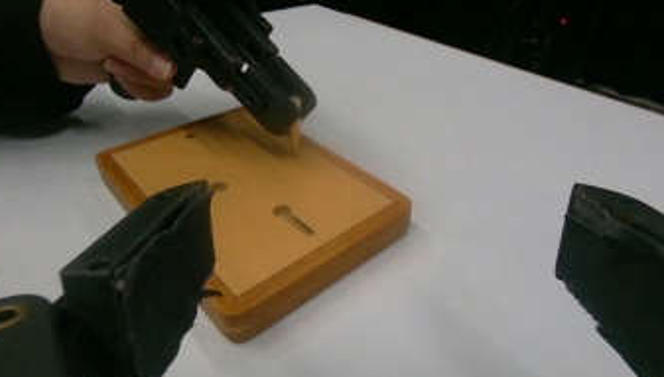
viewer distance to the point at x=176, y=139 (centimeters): 30
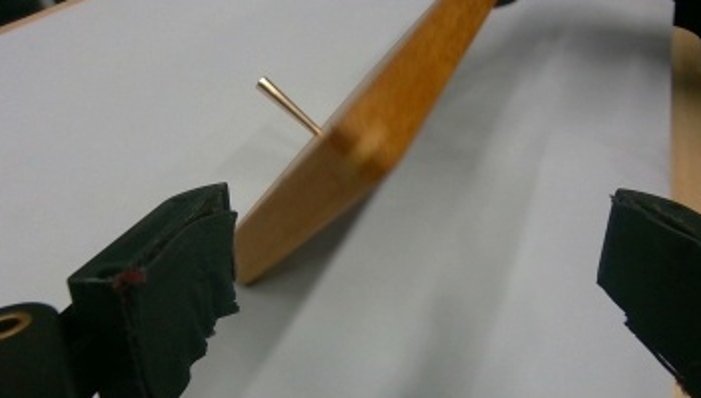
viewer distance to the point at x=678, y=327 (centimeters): 7
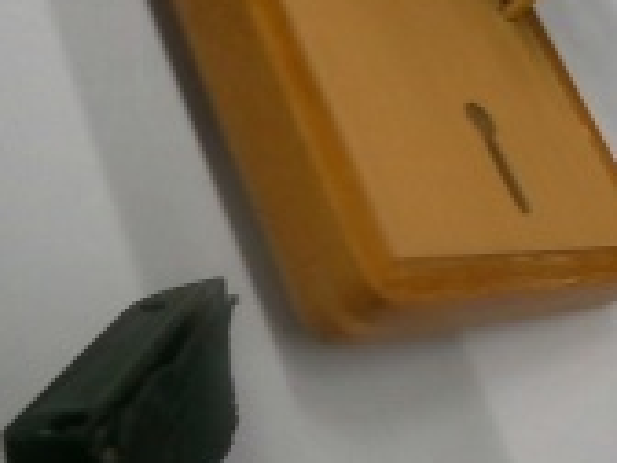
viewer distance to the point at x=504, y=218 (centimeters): 18
